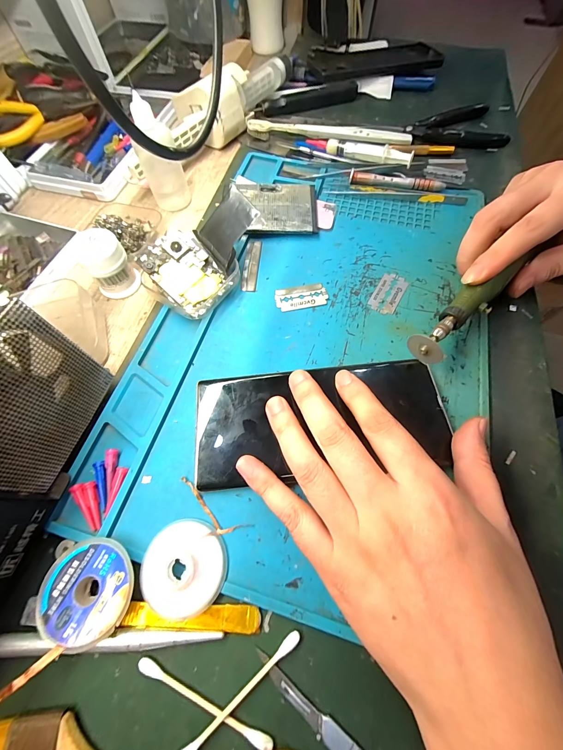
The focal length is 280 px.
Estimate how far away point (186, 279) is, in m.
0.210
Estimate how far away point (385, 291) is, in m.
0.229
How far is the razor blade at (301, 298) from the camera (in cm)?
23.0
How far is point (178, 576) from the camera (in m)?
0.143
